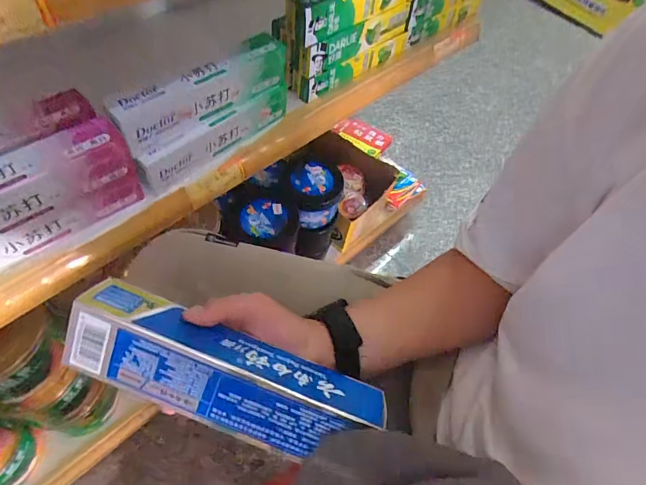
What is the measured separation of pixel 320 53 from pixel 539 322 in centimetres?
44.8

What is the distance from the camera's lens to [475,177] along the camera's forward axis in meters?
1.42

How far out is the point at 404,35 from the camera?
686 millimetres

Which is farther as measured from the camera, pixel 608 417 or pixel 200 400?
pixel 200 400

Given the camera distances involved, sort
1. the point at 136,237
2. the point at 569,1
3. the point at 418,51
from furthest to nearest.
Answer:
the point at 569,1
the point at 418,51
the point at 136,237

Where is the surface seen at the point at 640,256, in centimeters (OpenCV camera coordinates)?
(16.6, 0.7, 21.0)

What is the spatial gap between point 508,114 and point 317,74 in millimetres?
1360

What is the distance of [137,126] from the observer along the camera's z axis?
17.03 inches

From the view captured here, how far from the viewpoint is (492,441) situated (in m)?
0.31

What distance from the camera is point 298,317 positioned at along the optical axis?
335 mm

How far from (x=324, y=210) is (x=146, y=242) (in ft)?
1.27

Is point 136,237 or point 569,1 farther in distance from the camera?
point 569,1

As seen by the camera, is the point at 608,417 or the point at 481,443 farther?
the point at 481,443

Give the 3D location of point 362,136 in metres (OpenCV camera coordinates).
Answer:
(0.120, -0.323, 1.223)

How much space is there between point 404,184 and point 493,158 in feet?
1.75

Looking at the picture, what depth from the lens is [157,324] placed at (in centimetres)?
28.5

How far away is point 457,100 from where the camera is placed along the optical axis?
1.68 metres

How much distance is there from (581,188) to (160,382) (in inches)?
11.84

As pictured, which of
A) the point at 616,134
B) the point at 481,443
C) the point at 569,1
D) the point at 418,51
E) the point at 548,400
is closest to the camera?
the point at 616,134

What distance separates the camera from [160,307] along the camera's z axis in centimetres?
30.7

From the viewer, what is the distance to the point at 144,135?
0.44 metres

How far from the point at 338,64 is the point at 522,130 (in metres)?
1.30

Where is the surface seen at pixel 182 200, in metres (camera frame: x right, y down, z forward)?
(-0.180, -0.053, 0.513)
